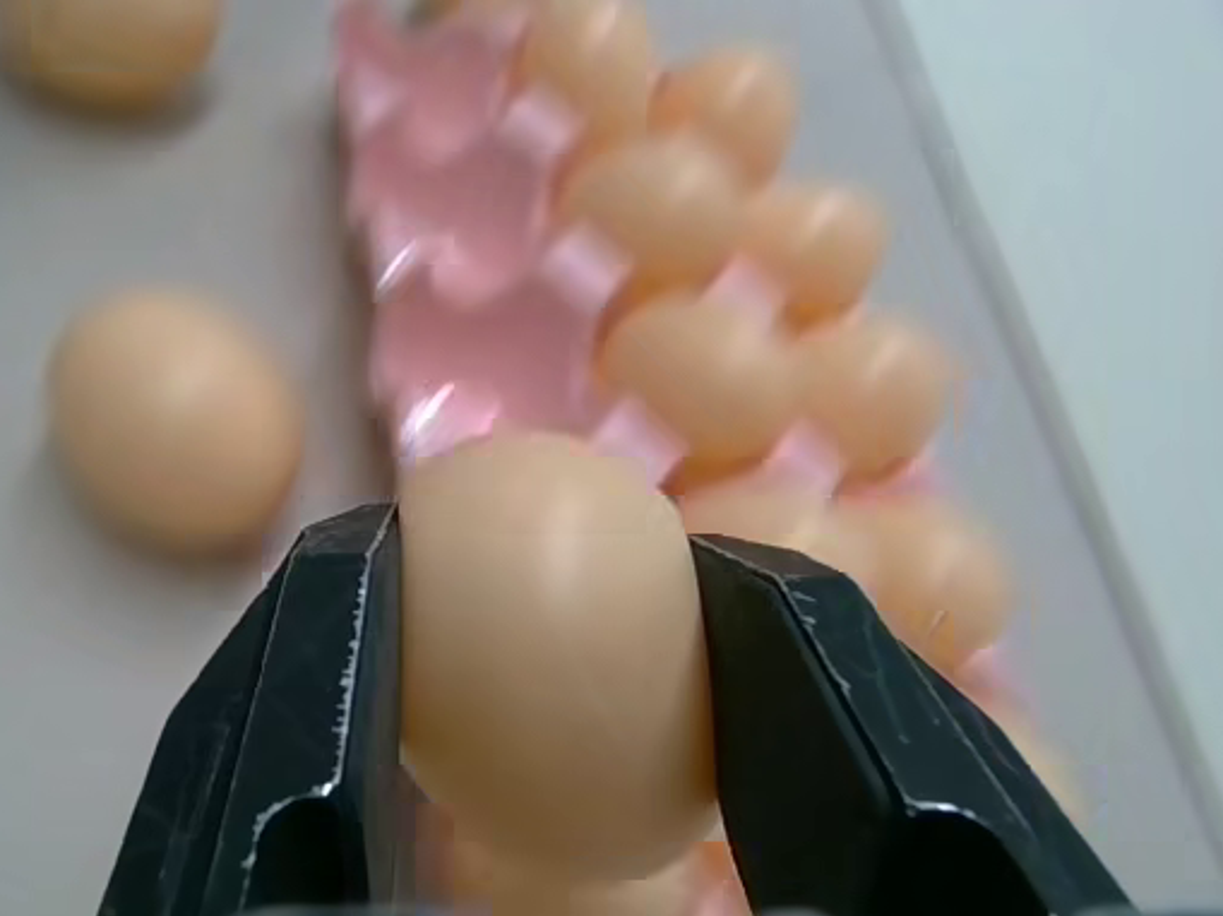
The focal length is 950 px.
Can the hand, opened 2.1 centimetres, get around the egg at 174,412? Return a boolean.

false

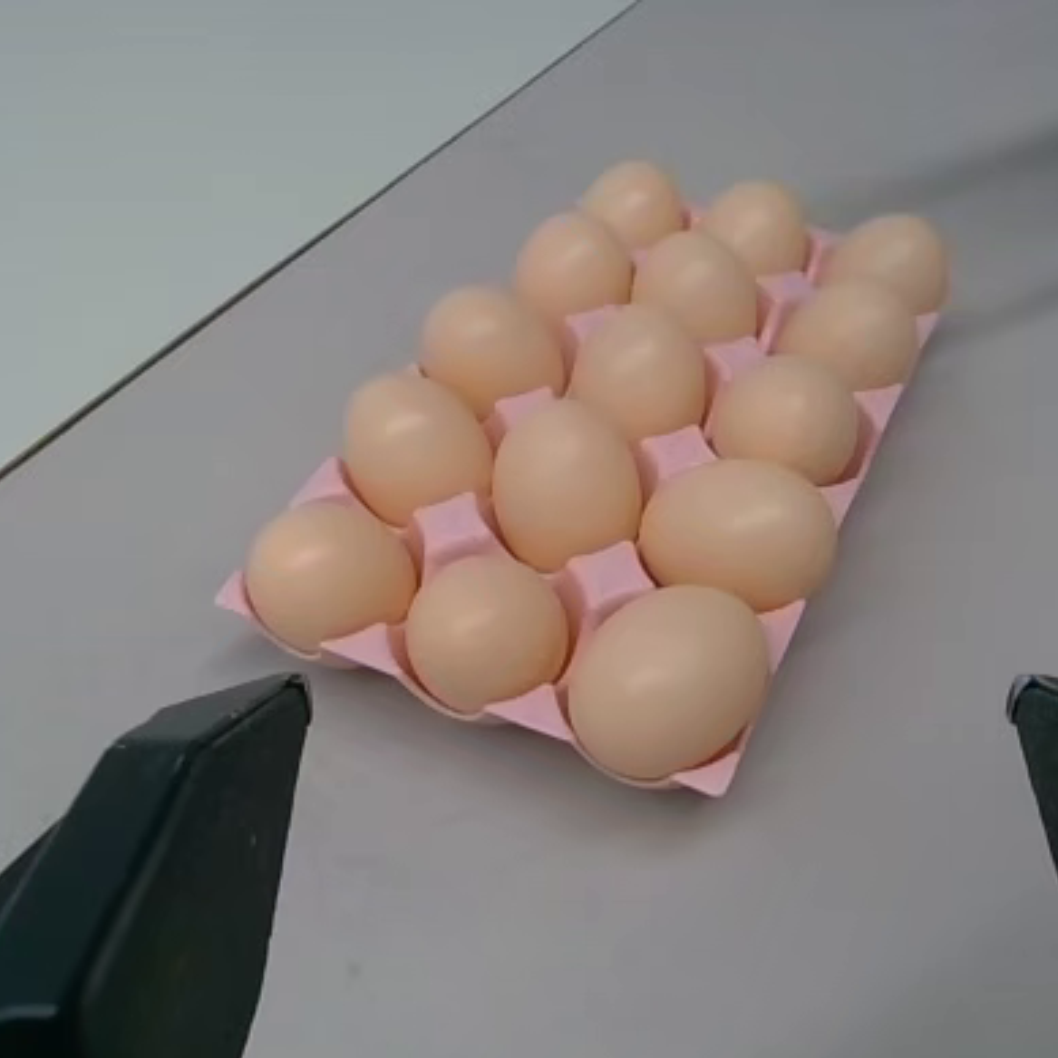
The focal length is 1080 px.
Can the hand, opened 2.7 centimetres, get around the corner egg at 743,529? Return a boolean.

false

